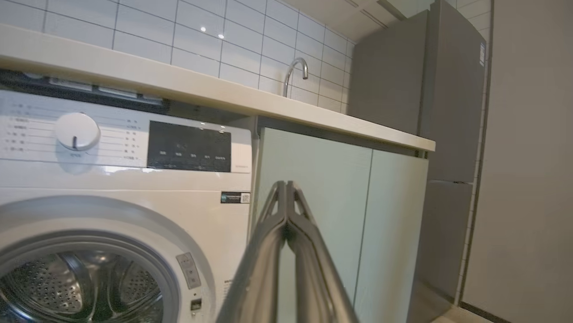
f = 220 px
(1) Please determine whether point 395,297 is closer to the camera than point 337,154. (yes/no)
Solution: no
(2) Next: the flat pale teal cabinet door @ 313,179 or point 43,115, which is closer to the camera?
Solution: point 43,115
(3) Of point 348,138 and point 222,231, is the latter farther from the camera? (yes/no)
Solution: no
